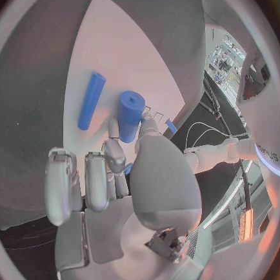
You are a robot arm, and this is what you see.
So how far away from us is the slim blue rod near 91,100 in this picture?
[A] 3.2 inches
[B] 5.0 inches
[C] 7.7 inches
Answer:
A
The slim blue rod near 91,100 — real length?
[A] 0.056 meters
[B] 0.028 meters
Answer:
A
